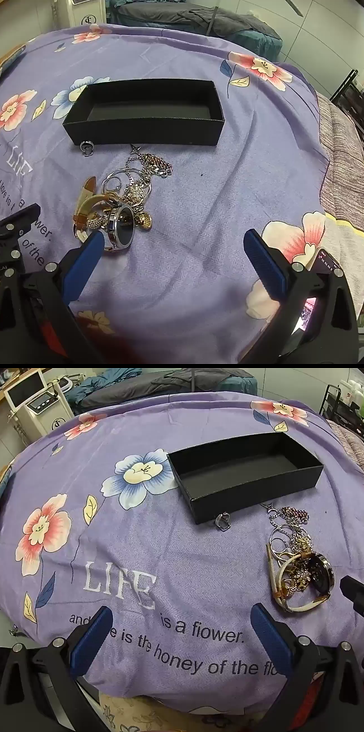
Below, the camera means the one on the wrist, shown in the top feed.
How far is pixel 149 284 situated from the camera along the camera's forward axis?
0.132 meters

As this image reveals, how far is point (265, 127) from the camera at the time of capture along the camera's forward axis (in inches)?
8.99

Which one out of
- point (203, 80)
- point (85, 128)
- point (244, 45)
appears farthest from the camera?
point (244, 45)

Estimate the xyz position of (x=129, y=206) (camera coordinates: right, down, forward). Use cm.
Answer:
(-5.2, 2.4, 16.5)

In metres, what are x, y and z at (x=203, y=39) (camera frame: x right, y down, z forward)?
(0.069, -0.409, 0.364)

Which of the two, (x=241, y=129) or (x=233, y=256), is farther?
(x=241, y=129)

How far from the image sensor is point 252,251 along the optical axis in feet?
0.317

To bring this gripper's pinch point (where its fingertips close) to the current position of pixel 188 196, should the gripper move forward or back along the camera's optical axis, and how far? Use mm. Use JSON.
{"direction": "forward", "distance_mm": 47}

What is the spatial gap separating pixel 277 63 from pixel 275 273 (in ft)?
1.931

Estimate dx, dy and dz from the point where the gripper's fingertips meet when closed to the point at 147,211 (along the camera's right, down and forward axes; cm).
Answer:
(-2.8, -0.7, 3.8)

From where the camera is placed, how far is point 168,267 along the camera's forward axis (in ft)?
0.462

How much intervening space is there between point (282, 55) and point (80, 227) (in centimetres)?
151.7

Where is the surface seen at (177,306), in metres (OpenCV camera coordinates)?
(-0.002, 0.108, 0.122)

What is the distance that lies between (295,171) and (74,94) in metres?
0.408

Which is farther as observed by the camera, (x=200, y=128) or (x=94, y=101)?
(x=94, y=101)

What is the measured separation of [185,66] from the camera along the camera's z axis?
0.310m

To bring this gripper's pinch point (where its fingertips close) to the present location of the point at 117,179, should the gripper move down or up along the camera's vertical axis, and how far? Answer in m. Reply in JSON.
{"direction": "up", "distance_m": 0.039}

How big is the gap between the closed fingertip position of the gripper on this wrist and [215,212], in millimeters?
55

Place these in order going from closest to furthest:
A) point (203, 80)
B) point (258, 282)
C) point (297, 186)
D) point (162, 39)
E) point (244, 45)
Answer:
point (258, 282) → point (297, 186) → point (203, 80) → point (162, 39) → point (244, 45)

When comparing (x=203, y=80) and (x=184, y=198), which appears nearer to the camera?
(x=184, y=198)

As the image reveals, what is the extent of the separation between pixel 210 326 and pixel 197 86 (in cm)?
29.0

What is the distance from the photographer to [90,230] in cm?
15.2

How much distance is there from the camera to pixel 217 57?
31.9cm

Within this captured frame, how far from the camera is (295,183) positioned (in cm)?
19.8

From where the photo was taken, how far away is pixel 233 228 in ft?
0.523

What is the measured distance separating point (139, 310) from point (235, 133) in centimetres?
23.3

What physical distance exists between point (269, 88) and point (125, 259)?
1.164ft
